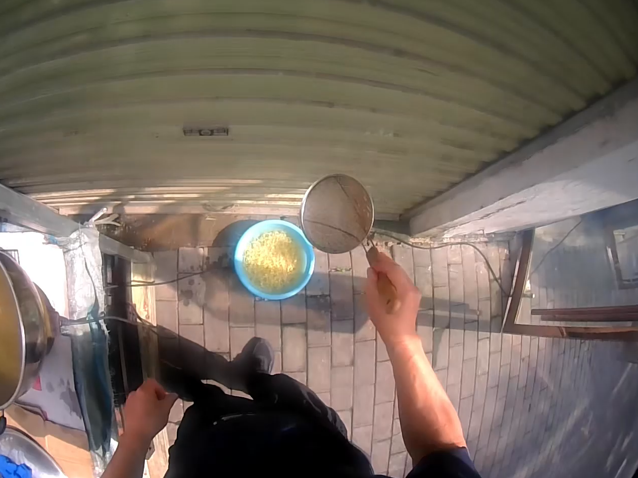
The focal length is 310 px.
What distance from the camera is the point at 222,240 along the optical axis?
145.2 cm

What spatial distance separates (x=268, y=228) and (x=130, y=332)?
0.784 metres

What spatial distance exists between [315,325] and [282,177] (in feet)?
2.575

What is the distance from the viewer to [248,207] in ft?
4.564

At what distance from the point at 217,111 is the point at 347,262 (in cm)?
105.6

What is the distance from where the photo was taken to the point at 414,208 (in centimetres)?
151.2

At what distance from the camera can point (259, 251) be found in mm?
1412

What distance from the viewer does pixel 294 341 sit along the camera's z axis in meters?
1.450

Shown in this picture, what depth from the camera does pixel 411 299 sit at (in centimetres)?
45.7

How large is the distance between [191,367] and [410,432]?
1.234 m

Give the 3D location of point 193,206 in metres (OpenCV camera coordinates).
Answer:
(-0.563, -0.148, 1.314)

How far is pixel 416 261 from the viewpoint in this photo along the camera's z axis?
172.2cm

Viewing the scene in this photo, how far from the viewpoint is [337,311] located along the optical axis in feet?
5.004

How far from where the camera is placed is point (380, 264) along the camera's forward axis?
51.2 cm

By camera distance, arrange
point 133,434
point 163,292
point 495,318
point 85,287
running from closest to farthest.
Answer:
1. point 133,434
2. point 85,287
3. point 163,292
4. point 495,318

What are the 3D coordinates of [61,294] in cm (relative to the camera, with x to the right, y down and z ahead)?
(-56.9, 12.5, 51.0)

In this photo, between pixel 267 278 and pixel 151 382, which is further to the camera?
pixel 267 278

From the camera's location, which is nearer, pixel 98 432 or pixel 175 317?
pixel 98 432

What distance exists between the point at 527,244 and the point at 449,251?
79.0 centimetres

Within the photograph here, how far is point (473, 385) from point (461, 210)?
3.861ft

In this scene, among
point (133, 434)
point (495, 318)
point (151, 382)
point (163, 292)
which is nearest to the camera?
point (133, 434)

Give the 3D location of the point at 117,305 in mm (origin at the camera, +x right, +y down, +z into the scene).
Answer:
(-706, 238, 913)

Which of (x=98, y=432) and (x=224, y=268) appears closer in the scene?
(x=98, y=432)
